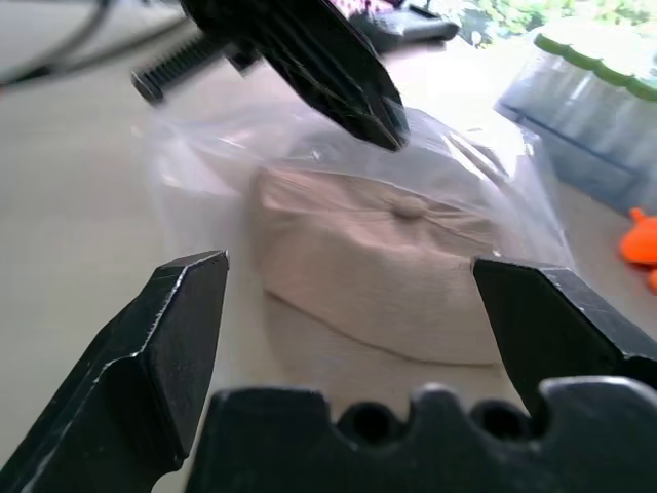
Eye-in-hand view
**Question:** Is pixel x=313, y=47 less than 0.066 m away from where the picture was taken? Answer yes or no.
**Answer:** no

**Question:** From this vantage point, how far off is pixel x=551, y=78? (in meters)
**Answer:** 0.391 m.

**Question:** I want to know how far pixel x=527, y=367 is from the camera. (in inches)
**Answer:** Its depth is about 3.1 in.

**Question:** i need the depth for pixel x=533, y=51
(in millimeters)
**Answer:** Somewhere near 395 mm.

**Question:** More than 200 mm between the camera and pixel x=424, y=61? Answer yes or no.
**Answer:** yes

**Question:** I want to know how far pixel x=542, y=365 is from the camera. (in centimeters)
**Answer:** 7.4 cm from the camera.

